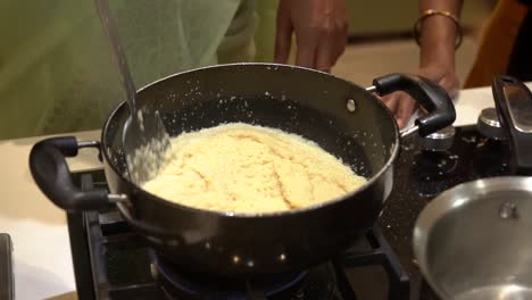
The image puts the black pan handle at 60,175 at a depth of 0.91 m.
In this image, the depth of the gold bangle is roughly 1.55 m.
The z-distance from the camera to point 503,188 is 1.11 m.
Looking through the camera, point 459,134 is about 1.31 m away.
